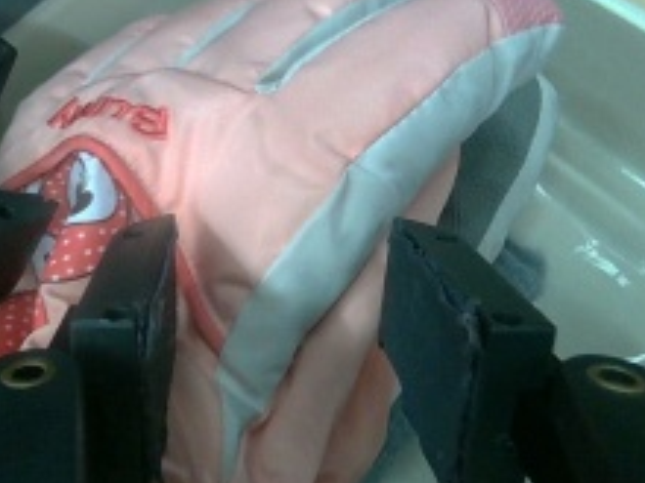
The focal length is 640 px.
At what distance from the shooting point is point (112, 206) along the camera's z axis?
0.092 m

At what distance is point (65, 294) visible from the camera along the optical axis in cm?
8.7

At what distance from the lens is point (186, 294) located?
0.093 meters

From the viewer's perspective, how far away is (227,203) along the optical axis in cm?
9.3

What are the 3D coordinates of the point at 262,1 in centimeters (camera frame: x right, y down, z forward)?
(-1.3, -5.1, 13.6)

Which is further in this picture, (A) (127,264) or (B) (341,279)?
(B) (341,279)

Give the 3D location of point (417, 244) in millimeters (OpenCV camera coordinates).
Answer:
(13, 0, 91)

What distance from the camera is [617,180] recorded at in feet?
0.696

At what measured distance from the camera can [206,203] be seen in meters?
0.093

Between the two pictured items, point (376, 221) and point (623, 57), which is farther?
point (623, 57)

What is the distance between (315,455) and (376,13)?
0.081 metres

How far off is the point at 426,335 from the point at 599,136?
0.500ft

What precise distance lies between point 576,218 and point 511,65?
107 millimetres

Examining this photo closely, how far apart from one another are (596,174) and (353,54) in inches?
5.32

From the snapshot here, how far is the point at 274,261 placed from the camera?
0.296 feet

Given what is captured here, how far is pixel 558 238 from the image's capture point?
0.687 ft

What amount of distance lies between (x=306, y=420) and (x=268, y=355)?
0.014m

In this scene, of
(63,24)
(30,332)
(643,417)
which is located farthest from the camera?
(63,24)

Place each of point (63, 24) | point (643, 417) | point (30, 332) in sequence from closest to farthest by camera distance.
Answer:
point (643, 417) → point (30, 332) → point (63, 24)

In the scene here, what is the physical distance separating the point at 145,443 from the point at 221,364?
0.075 ft

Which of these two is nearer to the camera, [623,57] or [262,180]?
[262,180]

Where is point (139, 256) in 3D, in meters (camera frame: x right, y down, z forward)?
(-0.023, 0.002, 0.079)

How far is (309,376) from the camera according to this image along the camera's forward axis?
0.327 feet
